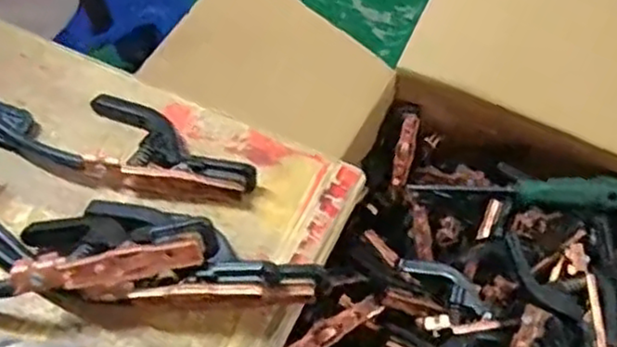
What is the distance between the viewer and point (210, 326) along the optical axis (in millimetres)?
376

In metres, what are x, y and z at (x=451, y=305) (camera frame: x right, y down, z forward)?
(0.112, 0.103, 0.537)

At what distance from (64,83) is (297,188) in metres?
0.176

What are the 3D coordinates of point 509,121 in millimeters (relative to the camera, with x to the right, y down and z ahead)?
(179, -47, 602)

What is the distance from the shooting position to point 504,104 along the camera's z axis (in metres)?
0.589

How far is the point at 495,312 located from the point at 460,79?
19.7 centimetres

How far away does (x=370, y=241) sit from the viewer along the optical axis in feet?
1.950

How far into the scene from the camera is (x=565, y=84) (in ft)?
1.948

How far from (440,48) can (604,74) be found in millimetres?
145

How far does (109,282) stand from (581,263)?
14.11 inches

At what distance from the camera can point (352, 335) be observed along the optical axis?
54.0cm

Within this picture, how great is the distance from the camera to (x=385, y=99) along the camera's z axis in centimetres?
58.9

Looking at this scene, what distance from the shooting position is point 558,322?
51.7 centimetres

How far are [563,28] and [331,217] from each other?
0.326 meters

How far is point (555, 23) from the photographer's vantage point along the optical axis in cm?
59.8

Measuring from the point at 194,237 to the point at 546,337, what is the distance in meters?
0.309

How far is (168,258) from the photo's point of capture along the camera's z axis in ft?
1.127

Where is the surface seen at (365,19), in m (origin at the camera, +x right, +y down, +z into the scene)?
(0.120, -0.327, 1.432)
